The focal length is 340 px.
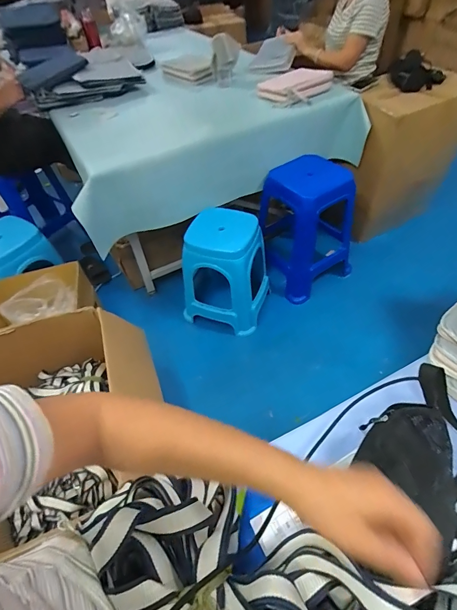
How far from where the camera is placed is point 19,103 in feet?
5.297

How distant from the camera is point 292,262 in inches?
63.15

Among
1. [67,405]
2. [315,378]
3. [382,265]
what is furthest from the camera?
[382,265]

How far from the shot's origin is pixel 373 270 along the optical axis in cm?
173.7

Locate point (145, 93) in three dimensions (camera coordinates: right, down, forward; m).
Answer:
(-0.420, -1.073, 1.717)

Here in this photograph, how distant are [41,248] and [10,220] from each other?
179 millimetres

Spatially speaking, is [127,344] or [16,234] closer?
[127,344]

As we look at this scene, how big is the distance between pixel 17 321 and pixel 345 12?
191.1 cm

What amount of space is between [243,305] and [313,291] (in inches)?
16.69

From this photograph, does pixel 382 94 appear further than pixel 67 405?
Yes

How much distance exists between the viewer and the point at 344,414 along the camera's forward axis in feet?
1.749

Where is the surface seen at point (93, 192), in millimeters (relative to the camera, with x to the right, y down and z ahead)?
(-462, -385, 1161)

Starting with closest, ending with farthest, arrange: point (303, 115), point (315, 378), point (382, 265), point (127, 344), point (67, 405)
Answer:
point (67, 405) < point (127, 344) < point (303, 115) < point (315, 378) < point (382, 265)

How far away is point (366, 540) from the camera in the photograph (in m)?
0.273

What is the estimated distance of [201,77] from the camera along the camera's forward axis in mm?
1599

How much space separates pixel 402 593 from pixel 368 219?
5.453 ft

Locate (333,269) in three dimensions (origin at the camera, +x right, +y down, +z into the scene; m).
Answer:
(0.548, -0.183, 1.765)

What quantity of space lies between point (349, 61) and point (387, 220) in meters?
0.788

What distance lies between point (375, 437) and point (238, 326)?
43.66 inches

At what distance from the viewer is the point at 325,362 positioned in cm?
153.2

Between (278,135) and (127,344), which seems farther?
(278,135)

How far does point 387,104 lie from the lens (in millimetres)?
1496

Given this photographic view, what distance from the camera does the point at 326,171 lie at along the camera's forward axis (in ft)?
4.600
